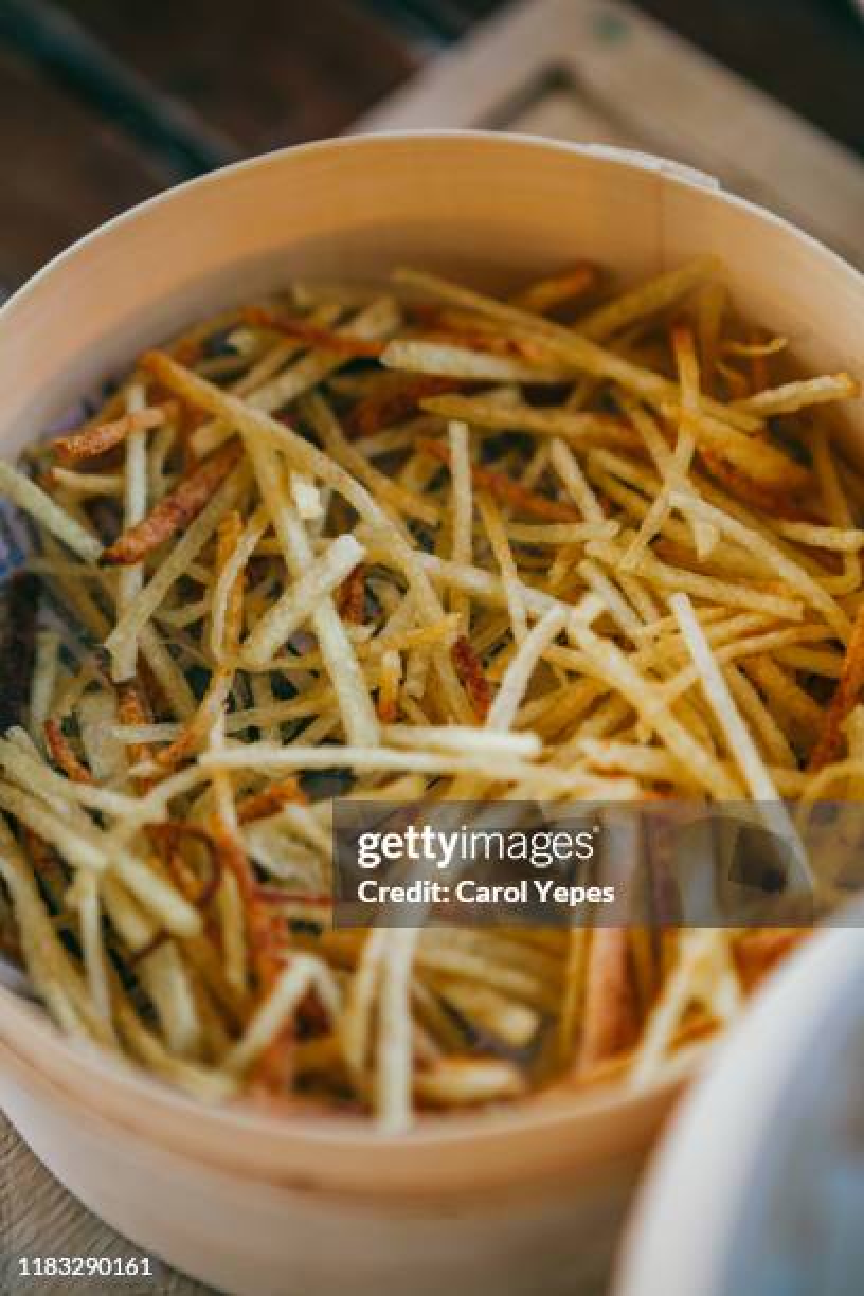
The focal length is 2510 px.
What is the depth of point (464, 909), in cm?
47.4
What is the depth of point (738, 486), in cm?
52.3
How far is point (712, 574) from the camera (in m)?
0.517
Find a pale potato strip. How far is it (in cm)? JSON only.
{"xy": [172, 570], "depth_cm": 51.9}
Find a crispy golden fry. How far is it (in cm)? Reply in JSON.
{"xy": [507, 488], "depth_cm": 52.8}
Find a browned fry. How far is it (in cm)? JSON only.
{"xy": [253, 905], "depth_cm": 46.2}
